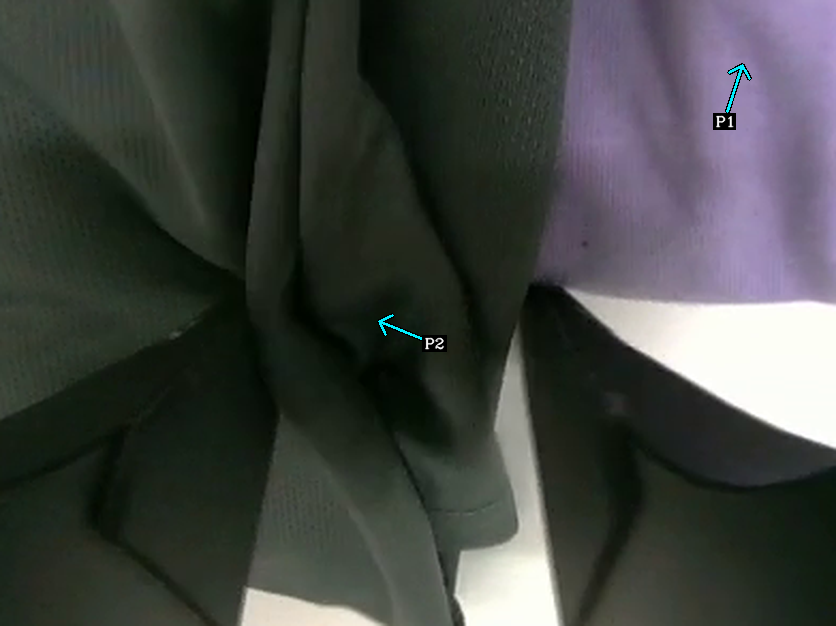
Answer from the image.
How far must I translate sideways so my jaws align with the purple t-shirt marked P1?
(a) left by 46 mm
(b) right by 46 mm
b
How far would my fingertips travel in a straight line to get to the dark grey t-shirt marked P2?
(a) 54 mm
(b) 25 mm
b
